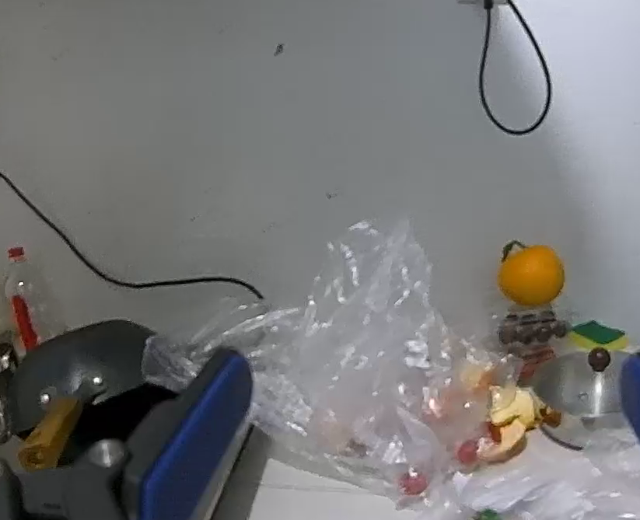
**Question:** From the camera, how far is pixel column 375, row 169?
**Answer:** 72.3 centimeters

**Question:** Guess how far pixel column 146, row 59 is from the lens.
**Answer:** 70.7 centimeters

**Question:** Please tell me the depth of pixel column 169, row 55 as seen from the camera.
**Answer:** 70.4 centimeters

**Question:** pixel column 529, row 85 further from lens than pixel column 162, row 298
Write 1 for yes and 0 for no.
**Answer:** 0

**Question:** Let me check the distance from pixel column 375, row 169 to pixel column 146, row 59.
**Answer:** 42.7 centimeters

